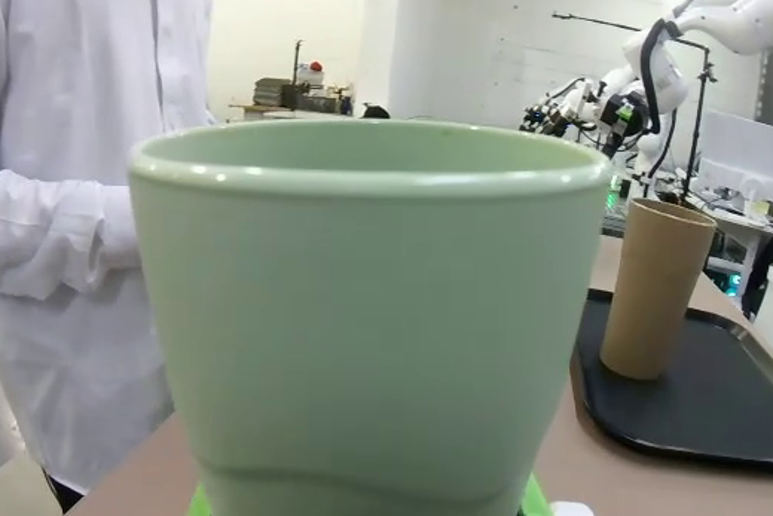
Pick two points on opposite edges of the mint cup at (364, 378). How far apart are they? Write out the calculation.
Real size: about 5.9 cm
Opposite edges: (170, 378), (564, 378)
Size in the image = 564 - 170 = 394 px
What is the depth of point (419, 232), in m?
0.056
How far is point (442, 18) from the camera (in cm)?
453.0
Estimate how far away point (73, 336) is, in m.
0.492
